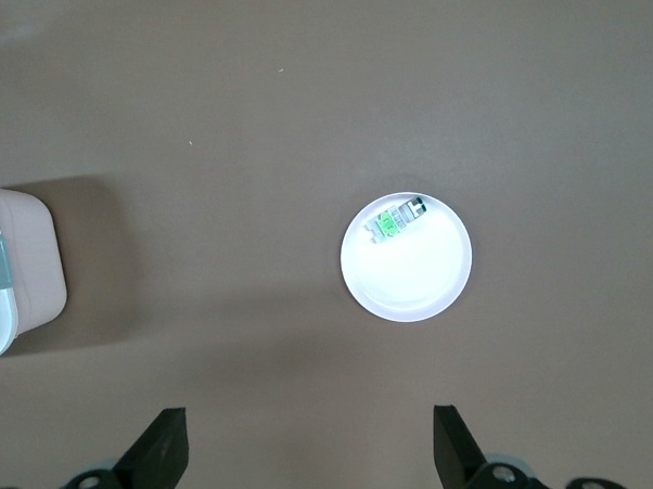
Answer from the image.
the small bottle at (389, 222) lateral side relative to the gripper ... right
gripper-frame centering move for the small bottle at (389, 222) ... 9cm to the right; 6cm up
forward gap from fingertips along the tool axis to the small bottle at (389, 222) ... 42cm
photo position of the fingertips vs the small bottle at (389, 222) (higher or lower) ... lower
